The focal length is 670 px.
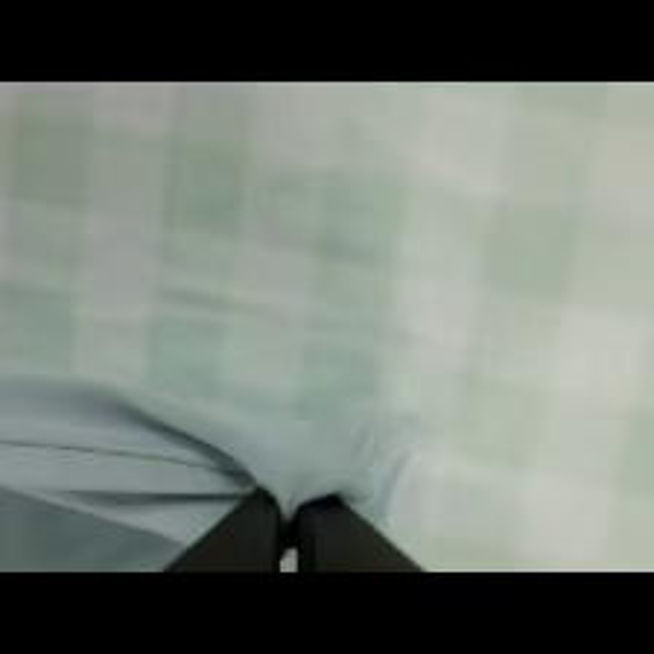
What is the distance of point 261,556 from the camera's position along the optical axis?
14.3cm

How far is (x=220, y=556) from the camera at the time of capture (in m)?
0.137
